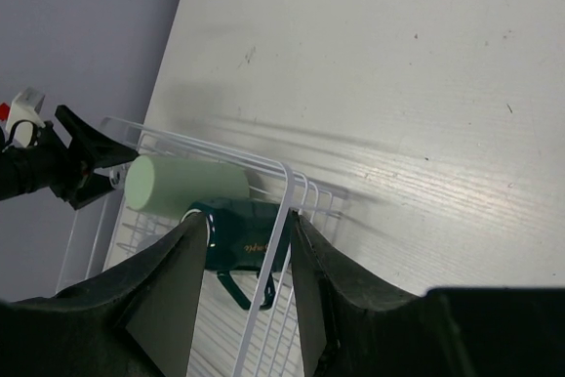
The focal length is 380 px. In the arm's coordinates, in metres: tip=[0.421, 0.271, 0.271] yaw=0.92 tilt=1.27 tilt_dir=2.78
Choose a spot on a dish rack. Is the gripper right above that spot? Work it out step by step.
Dish rack: pixel (227, 342)
Where the gripper would land: (458, 255)
Error right in the picture ≈ -0.289 m
Error up in the picture ≈ -0.096 m
Picture right, in the arm's axes = (cos(yaw), sin(yaw)) = (cos(0.92), sin(0.92)) = (0.606, 0.796)
Picture up, in the arm's axes = (-sin(yaw), cos(yaw)) = (-0.796, 0.606)
Move = error right · picture right + error up · picture up = -0.289 · (0.606, 0.796) + (-0.096) · (-0.796, 0.606) = (-0.099, -0.288) m
New position = tip + move = (0.421, 0.271) + (-0.099, -0.288) = (0.322, -0.017) m
Distance to move = √((-0.099)² + (-0.288)²) = 0.305 m
Lined up (within 0.02 m)? 0.305 ≥ 0.02, so no
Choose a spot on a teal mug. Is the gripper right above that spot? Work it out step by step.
Teal mug: pixel (240, 225)
Where the gripper would land: (458, 255)
Error right in the picture ≈ -0.154 m
Error up in the picture ≈ 0.029 m
Picture right, in the arm's axes = (cos(yaw), sin(yaw)) = (cos(0.92), sin(0.92)) = (0.606, 0.796)
Picture up, in the arm's axes = (-sin(yaw), cos(yaw)) = (-0.796, 0.606)
Move = error right · picture right + error up · picture up = -0.154 · (0.606, 0.796) + 0.029 · (-0.796, 0.606) = (-0.116, -0.105) m
New position = tip + move = (0.421, 0.271) + (-0.116, -0.105) = (0.305, 0.166) m
Distance to move = √((-0.116)² + (-0.105)²) = 0.156 m
Lined up (within 0.02 m)? 0.156 ≥ 0.02, so no
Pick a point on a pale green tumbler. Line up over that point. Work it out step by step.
Pale green tumbler: pixel (162, 186)
Where the gripper would land: (458, 255)
Error right in the picture ≈ -0.231 m
Error up in the picture ≈ 0.073 m
Picture right, in the arm's axes = (cos(yaw), sin(yaw)) = (cos(0.92), sin(0.92)) = (0.606, 0.796)
Picture up, in the arm's axes = (-sin(yaw), cos(yaw)) = (-0.796, 0.606)
Move = error right · picture right + error up · picture up = -0.231 · (0.606, 0.796) + 0.073 · (-0.796, 0.606) = (-0.198, -0.140) m
New position = tip + move = (0.421, 0.271) + (-0.198, -0.140) = (0.223, 0.131) m
Distance to move = √((-0.198)² + (-0.140)²) = 0.242 m
Lined up to begin with (within 0.02 m)? 0.242 ≥ 0.02, so no
